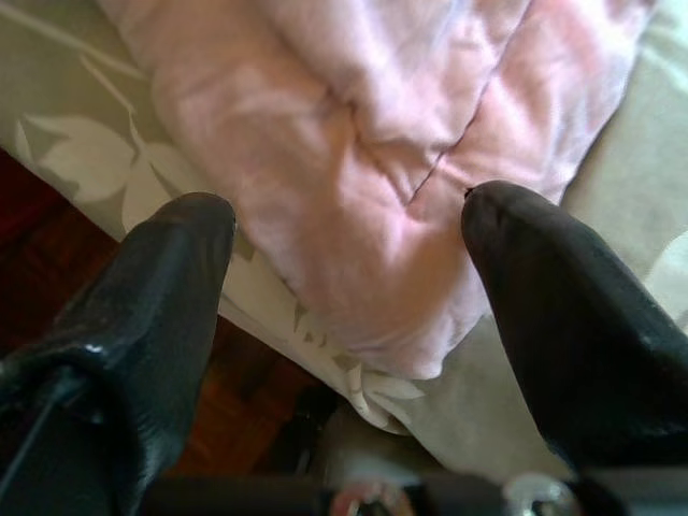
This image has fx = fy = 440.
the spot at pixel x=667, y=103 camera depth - 12.8 cm
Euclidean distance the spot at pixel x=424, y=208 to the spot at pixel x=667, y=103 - 8.7 cm
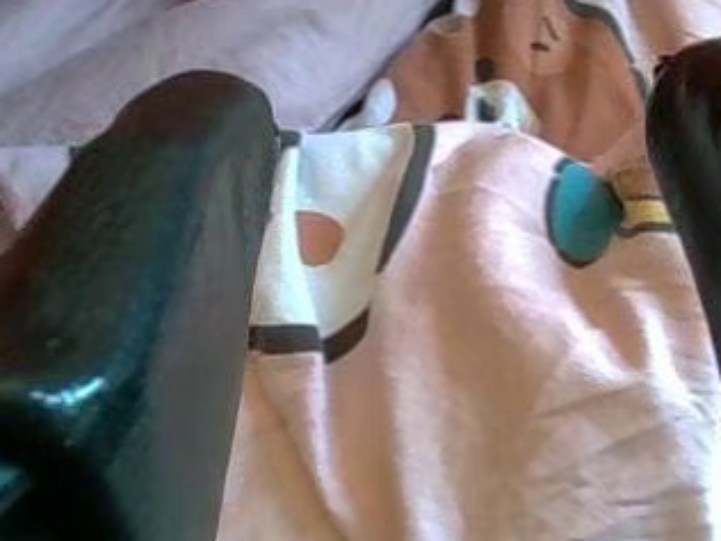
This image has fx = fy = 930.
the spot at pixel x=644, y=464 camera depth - 28.7 cm
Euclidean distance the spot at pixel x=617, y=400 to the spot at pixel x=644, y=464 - 2.2 cm
